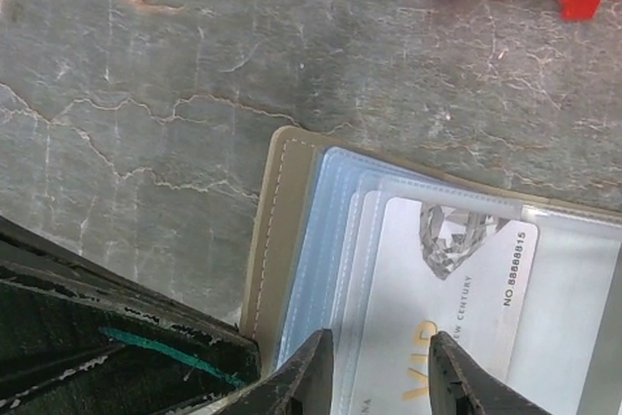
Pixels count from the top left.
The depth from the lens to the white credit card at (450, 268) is 16.4 cm.
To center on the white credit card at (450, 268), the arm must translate right.
